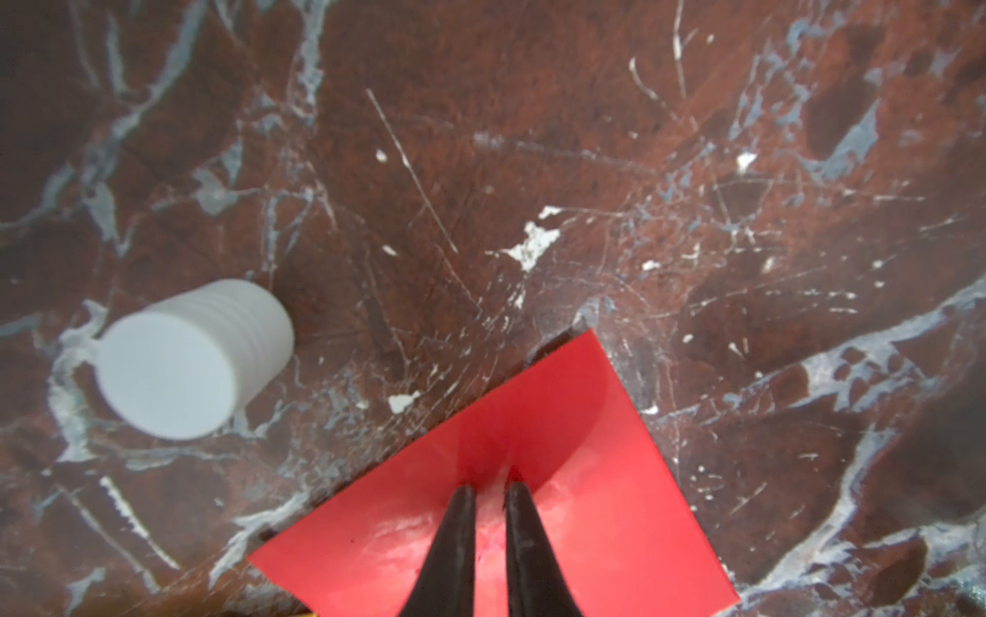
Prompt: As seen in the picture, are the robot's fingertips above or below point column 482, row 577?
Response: above

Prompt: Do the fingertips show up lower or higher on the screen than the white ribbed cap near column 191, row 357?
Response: lower

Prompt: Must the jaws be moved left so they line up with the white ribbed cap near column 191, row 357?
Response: yes

